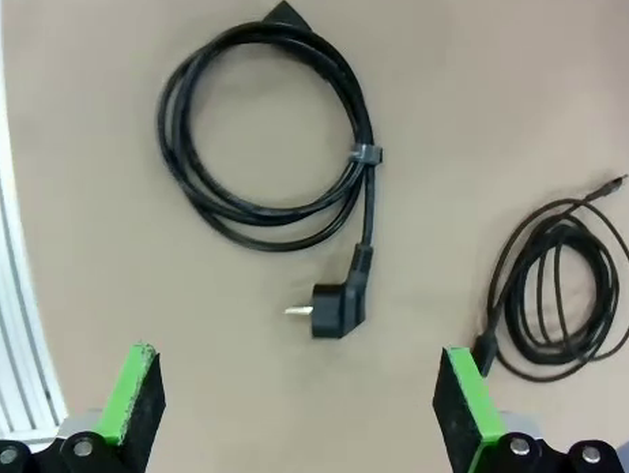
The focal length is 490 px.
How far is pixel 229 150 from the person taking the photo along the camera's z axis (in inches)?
12.89

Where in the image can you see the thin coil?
(561, 291)

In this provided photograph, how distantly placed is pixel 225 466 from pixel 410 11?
1.221 ft

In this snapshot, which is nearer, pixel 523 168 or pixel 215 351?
pixel 215 351

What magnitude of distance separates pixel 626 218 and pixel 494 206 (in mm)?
154

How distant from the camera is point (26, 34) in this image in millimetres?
295

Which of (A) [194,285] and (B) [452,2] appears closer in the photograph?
(A) [194,285]

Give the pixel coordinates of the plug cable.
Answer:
[270, 134]

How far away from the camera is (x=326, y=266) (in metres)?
0.344

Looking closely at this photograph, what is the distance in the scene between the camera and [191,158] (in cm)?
31.8

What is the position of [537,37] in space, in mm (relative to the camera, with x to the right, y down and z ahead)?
(193, -169, 369)

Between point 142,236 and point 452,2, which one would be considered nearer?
point 142,236

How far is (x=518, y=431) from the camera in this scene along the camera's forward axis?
0.100m

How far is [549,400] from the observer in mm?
389

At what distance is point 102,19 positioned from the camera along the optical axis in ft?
1.003

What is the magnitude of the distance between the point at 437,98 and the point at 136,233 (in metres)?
0.238

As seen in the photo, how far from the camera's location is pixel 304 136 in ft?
1.104

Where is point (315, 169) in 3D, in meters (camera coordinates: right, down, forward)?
(0.001, -0.046, 0.339)

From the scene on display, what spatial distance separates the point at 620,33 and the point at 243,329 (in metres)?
0.441
